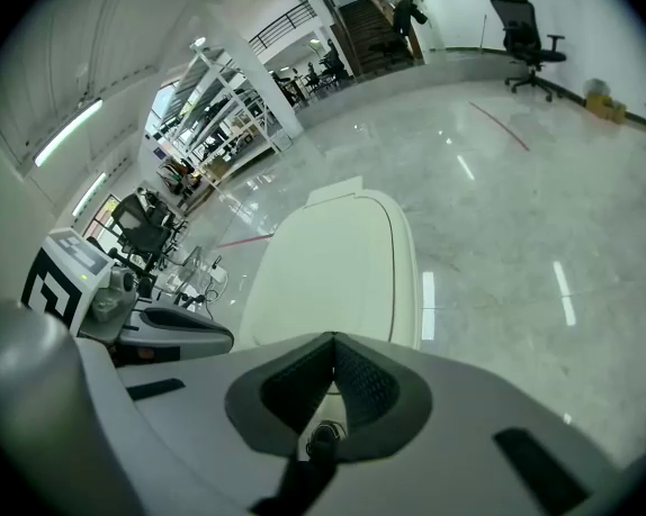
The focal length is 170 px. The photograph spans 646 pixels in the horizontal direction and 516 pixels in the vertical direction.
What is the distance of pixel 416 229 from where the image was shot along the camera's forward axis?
0.583m

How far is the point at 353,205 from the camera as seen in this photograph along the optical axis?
225mm

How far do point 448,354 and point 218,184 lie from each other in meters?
4.879

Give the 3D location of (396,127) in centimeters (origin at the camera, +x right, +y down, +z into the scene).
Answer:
(57.0, -103.1, 105.6)

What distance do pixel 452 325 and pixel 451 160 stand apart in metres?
0.790

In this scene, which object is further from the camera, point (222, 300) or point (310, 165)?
point (310, 165)

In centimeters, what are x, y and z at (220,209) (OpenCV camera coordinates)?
(-151.1, -69.3, 223.4)

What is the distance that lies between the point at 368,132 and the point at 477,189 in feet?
3.652

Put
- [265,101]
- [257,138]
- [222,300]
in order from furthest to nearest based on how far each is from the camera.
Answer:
1. [257,138]
2. [265,101]
3. [222,300]

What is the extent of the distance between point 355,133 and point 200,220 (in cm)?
282.3

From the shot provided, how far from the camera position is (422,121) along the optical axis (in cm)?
94.2

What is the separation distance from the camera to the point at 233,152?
127.57 inches

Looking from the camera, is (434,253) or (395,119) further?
(395,119)

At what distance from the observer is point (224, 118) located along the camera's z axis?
2.226 metres

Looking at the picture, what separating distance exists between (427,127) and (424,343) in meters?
1.332

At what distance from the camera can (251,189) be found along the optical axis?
6.211 ft

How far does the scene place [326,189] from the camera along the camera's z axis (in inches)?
10.99

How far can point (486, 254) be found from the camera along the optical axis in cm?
40.7

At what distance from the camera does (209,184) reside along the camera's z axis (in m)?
3.794

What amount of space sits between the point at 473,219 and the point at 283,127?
295.2cm

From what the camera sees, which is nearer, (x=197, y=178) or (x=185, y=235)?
(x=185, y=235)

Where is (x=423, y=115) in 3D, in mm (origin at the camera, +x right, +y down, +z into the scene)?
(810, -1173, 989)

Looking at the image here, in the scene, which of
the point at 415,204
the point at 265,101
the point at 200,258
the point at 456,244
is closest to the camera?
the point at 456,244
